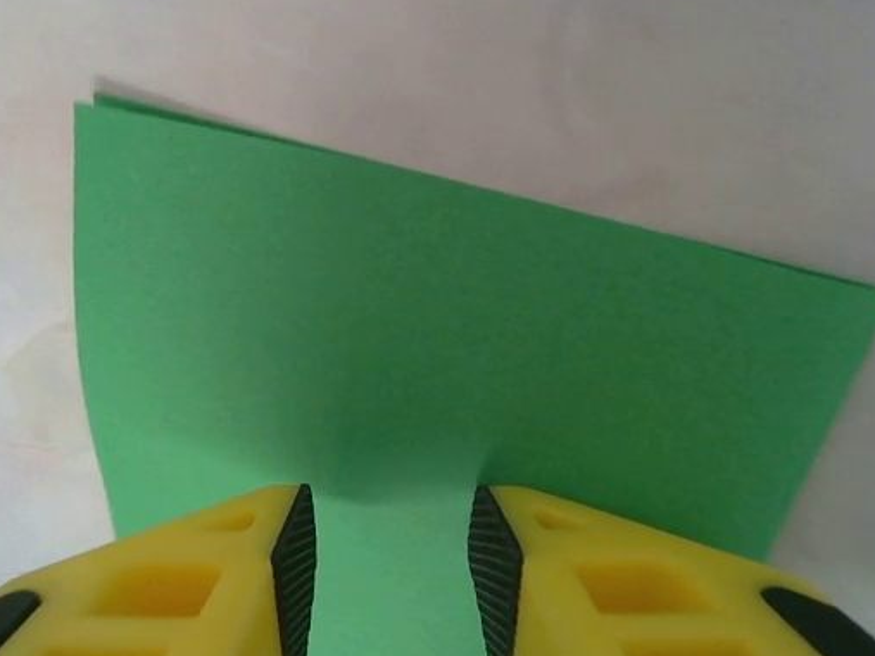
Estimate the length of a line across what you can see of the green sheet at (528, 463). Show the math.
Real size ~ 10.5 cm
Endpoints: (80, 351), (778, 526)
Size in pixels = sqrt((778 - 80)**2 + (526 - 351)**2) = 720 px
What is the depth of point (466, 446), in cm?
9.0
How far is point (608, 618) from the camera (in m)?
0.059
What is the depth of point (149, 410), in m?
0.113
